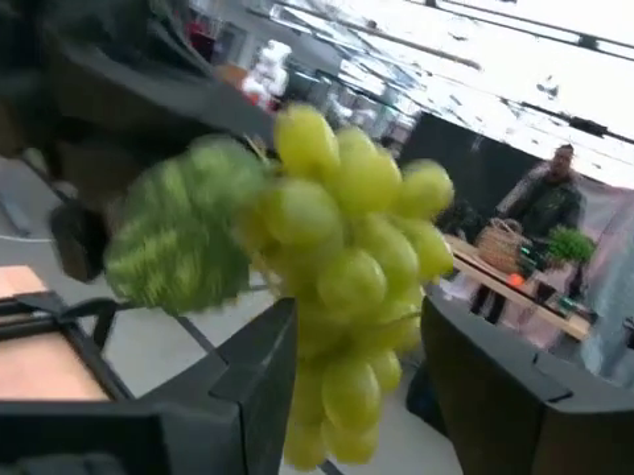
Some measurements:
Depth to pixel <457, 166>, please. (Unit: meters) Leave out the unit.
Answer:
3.63
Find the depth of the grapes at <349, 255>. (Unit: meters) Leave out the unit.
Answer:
0.11
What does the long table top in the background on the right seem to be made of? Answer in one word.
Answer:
Wood
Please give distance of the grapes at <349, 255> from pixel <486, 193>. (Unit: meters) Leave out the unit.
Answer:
3.68
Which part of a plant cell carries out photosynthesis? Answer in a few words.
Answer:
The chloroplast
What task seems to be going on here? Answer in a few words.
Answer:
Picking up a bunch of grapes
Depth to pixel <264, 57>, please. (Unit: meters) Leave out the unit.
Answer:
3.23
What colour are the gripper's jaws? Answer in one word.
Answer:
Black
